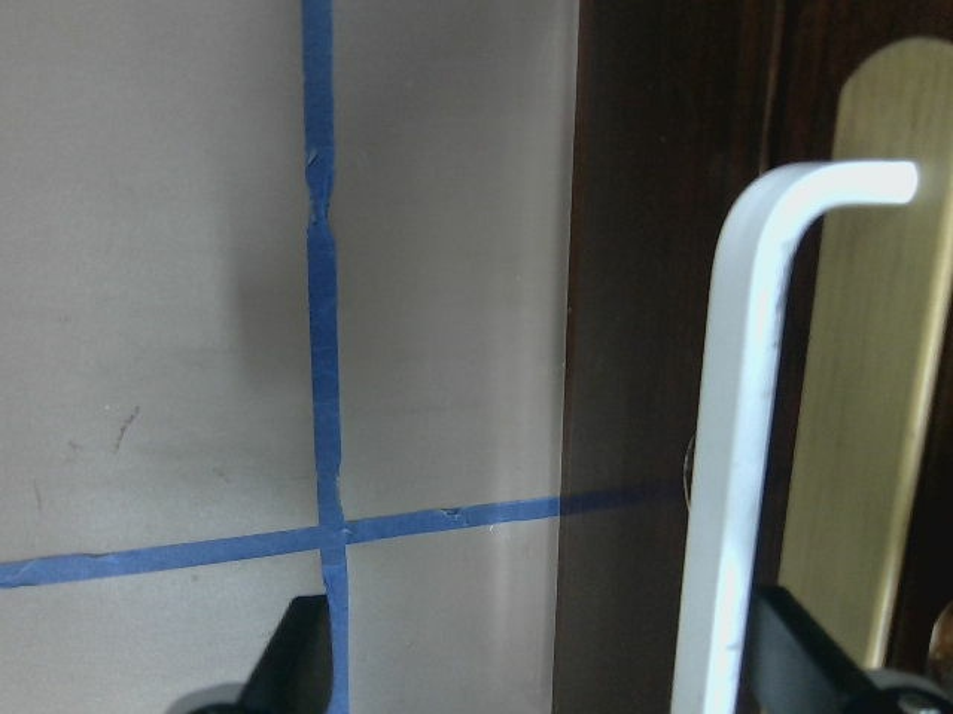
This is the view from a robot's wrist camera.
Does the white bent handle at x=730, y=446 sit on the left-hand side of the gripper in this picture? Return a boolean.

false

